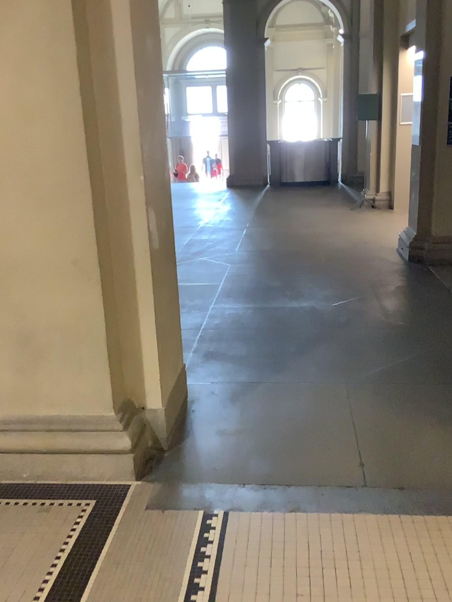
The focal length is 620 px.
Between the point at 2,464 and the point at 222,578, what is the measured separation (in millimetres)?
1213

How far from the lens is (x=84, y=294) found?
8.59 feet

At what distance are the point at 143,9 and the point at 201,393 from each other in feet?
6.63

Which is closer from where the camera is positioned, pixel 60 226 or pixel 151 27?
pixel 60 226

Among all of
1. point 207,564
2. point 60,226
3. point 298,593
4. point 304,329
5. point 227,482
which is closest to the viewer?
point 298,593

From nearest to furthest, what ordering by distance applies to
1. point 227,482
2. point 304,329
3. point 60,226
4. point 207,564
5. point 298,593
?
point 298,593, point 207,564, point 60,226, point 227,482, point 304,329

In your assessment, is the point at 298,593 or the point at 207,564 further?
the point at 207,564

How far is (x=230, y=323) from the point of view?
15.6 ft

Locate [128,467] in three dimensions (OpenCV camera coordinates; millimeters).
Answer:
(-423, 721, 2717)

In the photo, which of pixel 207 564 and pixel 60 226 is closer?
pixel 207 564

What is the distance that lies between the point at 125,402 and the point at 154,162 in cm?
113

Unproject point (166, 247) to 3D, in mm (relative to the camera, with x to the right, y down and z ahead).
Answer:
(-290, -261, 3046)

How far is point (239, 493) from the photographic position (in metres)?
2.62

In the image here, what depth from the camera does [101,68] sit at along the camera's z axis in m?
2.51

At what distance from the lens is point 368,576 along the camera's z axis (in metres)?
2.10

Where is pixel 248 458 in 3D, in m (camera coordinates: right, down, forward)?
(0.10, 0.73, 2.90)

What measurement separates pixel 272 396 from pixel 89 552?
1501mm

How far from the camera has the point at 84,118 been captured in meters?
2.55

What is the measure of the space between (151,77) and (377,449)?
203 cm

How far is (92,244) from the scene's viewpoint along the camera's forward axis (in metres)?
2.64

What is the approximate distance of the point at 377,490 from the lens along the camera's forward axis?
8.48 feet

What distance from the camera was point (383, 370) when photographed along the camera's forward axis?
3818mm

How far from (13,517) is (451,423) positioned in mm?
2090
